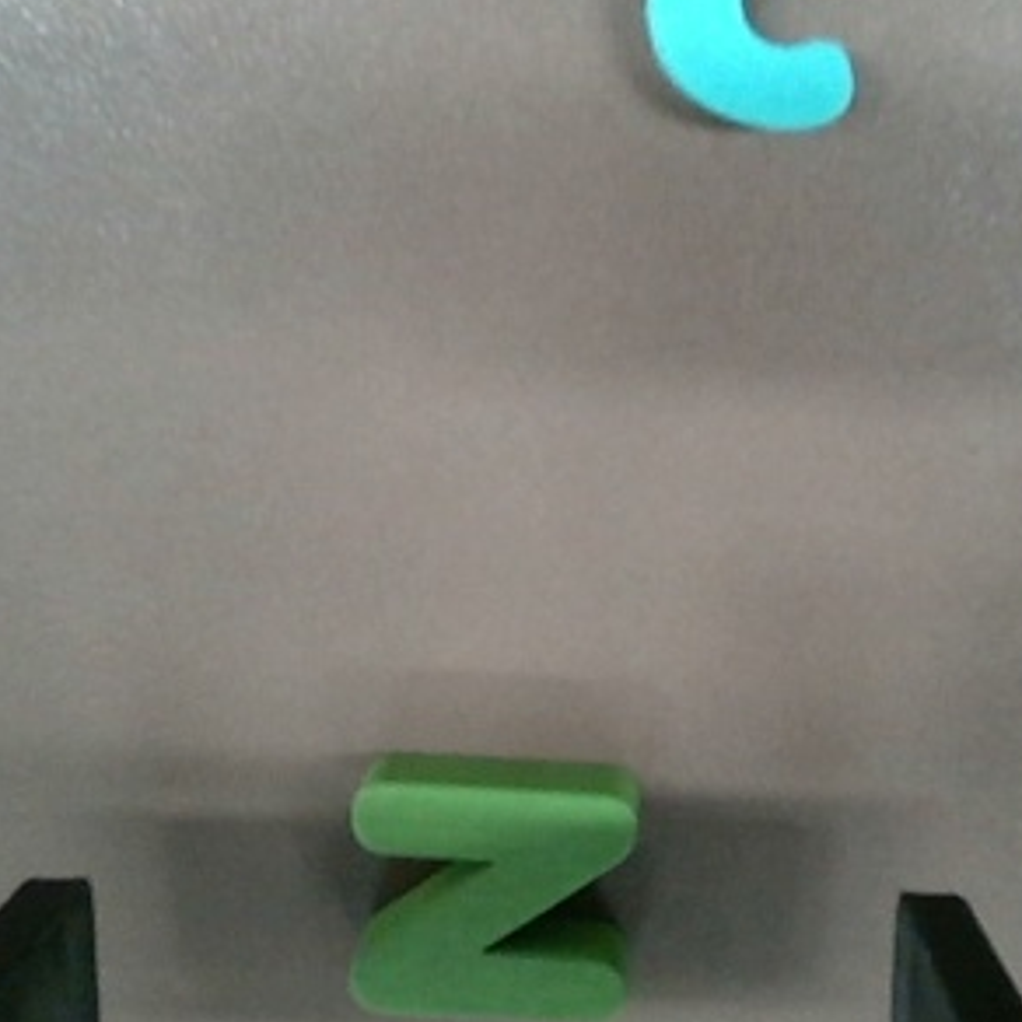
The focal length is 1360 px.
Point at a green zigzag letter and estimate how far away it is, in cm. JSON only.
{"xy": [474, 943], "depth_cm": 15.4}
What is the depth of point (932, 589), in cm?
15.1
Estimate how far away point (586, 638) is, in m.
0.15
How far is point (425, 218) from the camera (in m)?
0.14
